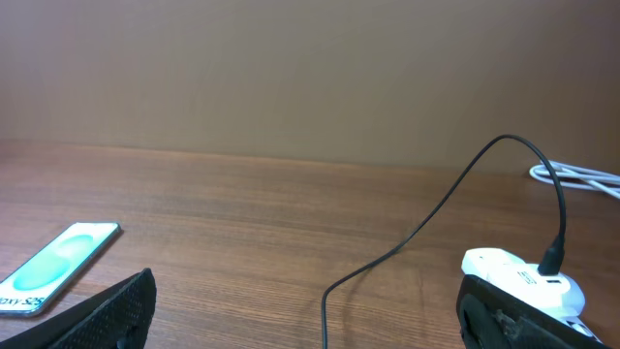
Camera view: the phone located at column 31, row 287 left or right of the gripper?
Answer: For the phone located at column 31, row 287, it's left.
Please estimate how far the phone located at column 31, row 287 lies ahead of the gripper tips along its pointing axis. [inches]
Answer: About 6.6 in.
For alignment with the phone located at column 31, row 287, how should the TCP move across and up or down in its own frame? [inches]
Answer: Move the gripper 11.2 in left and 6.6 in down.
